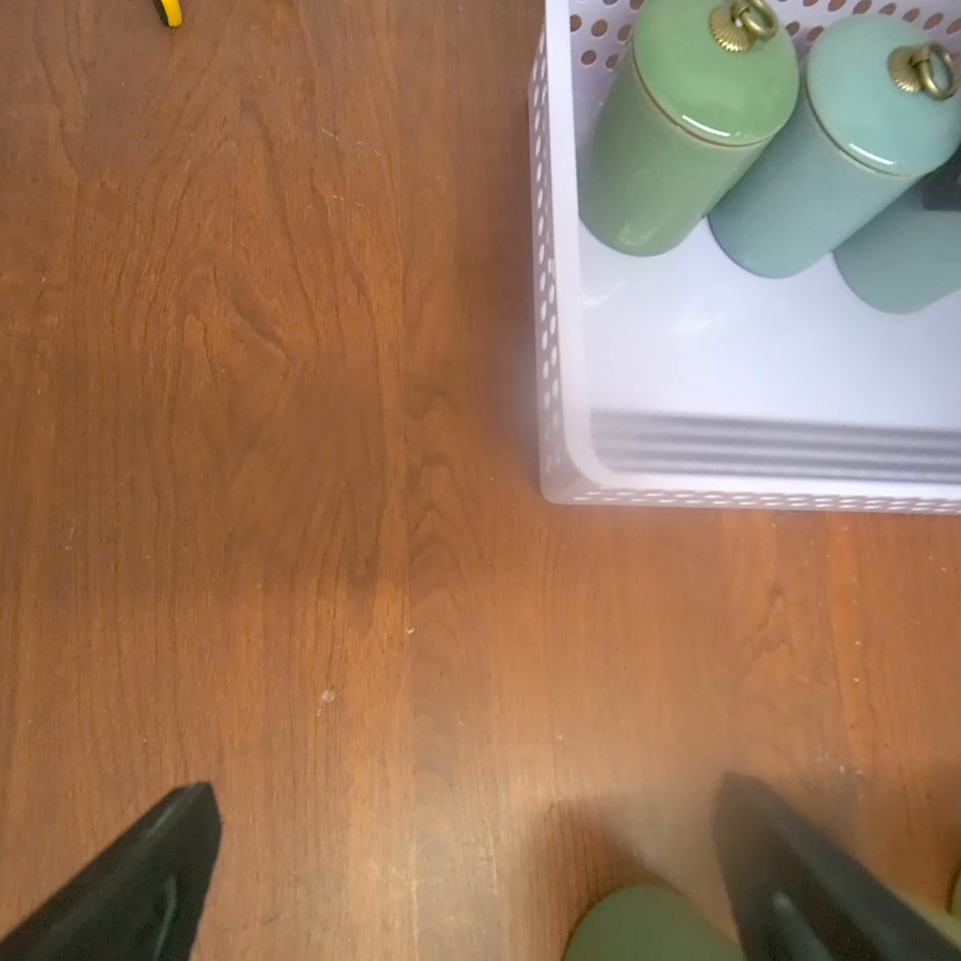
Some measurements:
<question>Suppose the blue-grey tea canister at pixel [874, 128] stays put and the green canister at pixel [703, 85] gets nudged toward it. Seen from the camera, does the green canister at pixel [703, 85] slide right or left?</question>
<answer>right</answer>
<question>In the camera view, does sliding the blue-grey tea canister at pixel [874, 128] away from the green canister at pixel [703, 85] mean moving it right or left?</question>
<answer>right</answer>
